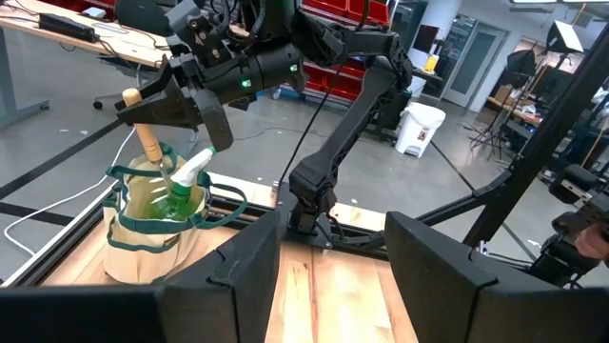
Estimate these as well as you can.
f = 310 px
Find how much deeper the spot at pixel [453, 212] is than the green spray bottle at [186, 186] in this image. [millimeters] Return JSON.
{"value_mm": 125}
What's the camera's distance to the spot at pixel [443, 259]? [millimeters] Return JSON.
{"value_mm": 69}
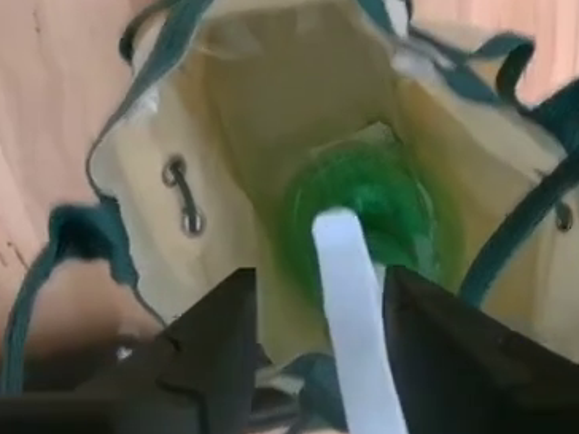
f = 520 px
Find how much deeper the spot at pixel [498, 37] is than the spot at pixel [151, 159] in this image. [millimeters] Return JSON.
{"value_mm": 22}
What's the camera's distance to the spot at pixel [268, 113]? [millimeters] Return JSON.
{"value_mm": 264}
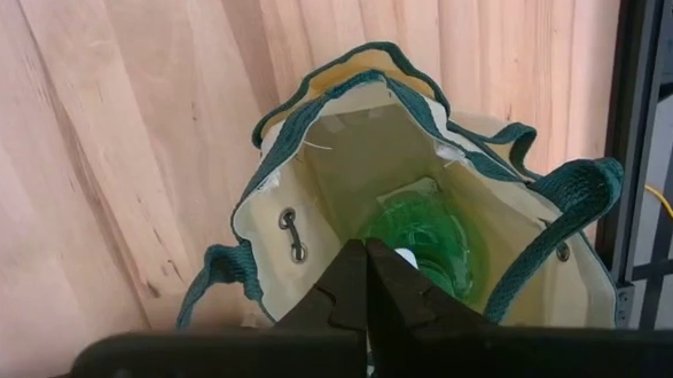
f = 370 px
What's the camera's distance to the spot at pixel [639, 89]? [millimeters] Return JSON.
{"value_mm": 273}
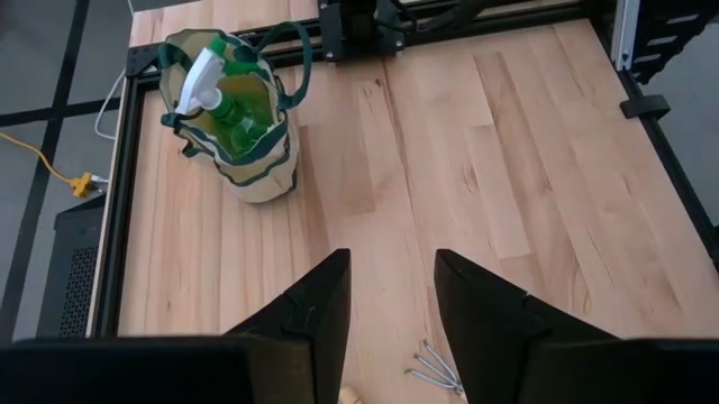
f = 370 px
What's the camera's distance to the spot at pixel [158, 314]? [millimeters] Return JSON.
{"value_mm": 452}
